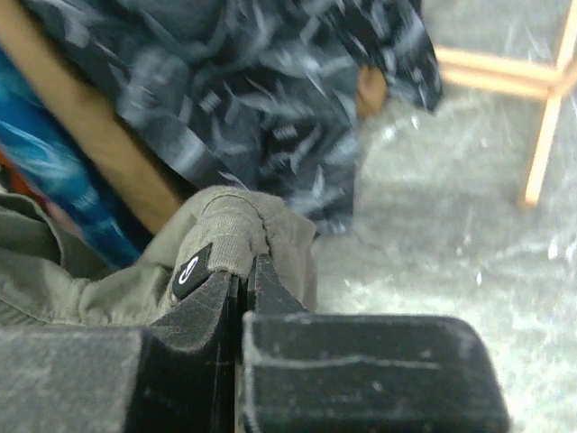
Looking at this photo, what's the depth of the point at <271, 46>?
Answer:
Roughly 0.425 m from the viewpoint.
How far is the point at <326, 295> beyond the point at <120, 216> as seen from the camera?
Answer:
Approximately 0.086 m.
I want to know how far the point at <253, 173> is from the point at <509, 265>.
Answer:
I get 0.277 m.
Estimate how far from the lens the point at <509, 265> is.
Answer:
That's 0.399 m.
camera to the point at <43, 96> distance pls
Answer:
0.236 m, roughly.
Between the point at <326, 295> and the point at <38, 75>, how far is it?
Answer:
My estimate is 0.314 m.
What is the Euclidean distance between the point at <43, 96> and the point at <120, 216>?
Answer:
I get 0.117 m.
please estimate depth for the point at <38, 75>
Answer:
Close to 0.224 m.
